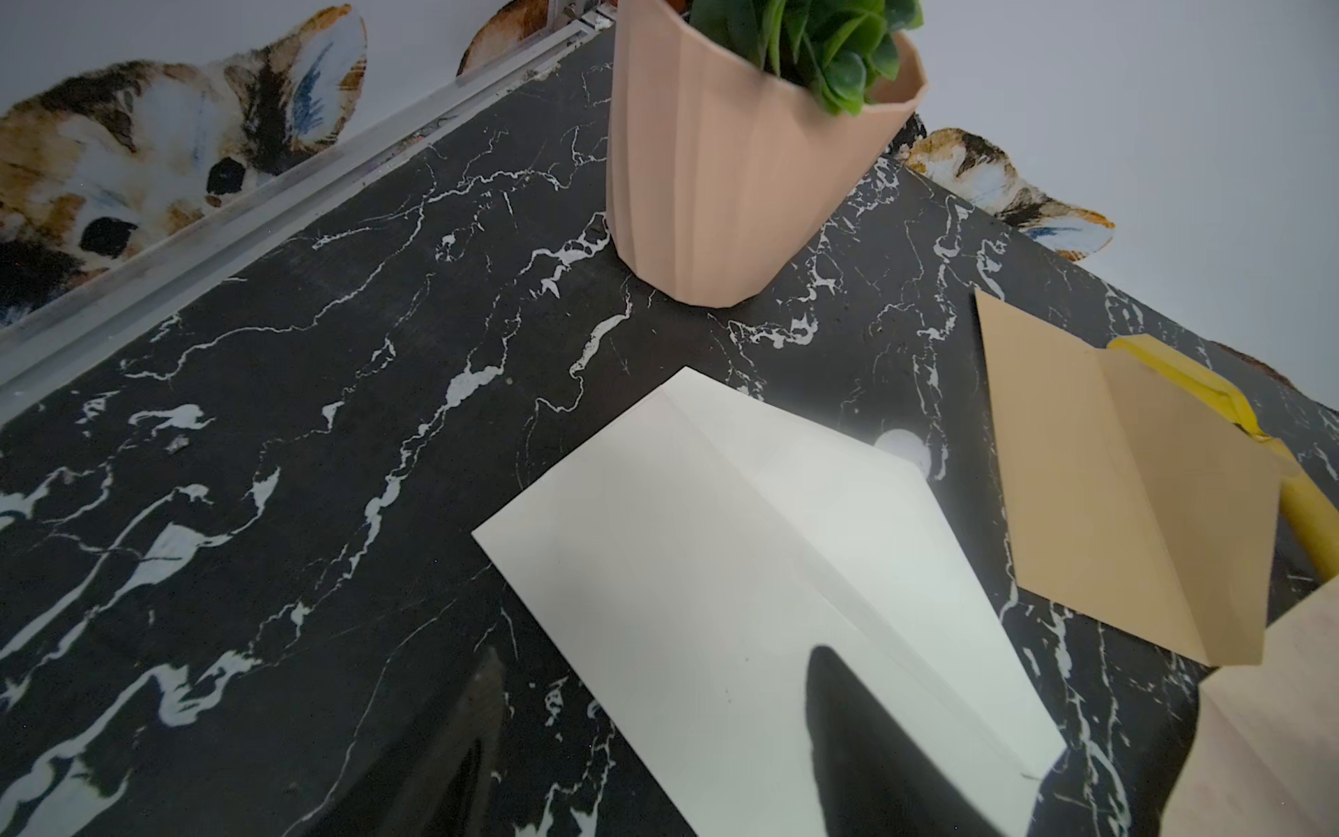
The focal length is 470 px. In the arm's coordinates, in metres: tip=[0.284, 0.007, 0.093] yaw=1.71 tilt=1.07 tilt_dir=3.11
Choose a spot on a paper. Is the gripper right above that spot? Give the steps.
Paper: pixel (722, 538)
Where the gripper would land: (584, 698)
Offset right in the image ~ 0.053 m
Offset up in the image ~ 0.056 m
Image right, in the arm's axes = (cos(yaw), sin(yaw)) = (cos(1.71), sin(1.71)) = (-0.139, 0.990)
Image up, in the arm's axes = (-sin(yaw), cos(yaw)) = (-0.990, -0.139)
Move = offset right * image right + offset up * image up = 0.053 * (-0.139, 0.990) + 0.056 * (-0.990, -0.139) = (-0.063, 0.045) m
Goal = tip + move = (0.284, 0.007) + (-0.063, 0.045) = (0.221, 0.052) m
Length of the move = sqrt((-0.063)**2 + 0.045**2) = 0.077 m
Lined up (within 0.02 m)? 0.077 >= 0.02, so no
